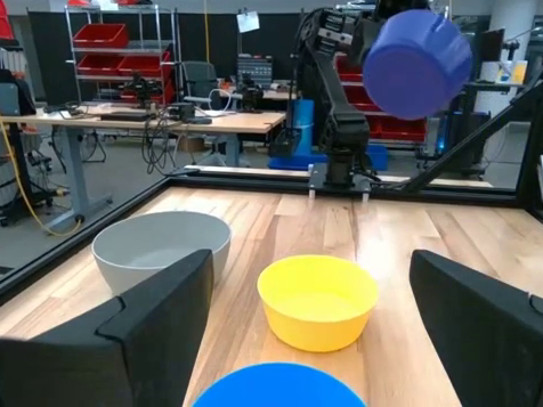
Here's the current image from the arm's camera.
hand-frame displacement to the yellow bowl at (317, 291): right: 3.0 centimetres; down: 17.9 centimetres; forward: 26.3 centimetres
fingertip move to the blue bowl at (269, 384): left: 1.9 centimetres; down: 15.3 centimetres; forward: 10.5 centimetres
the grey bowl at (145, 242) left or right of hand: left
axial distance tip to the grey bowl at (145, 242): 33.9 centimetres
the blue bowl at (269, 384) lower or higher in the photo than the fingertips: lower
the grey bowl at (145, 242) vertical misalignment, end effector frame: down: 15.5 centimetres
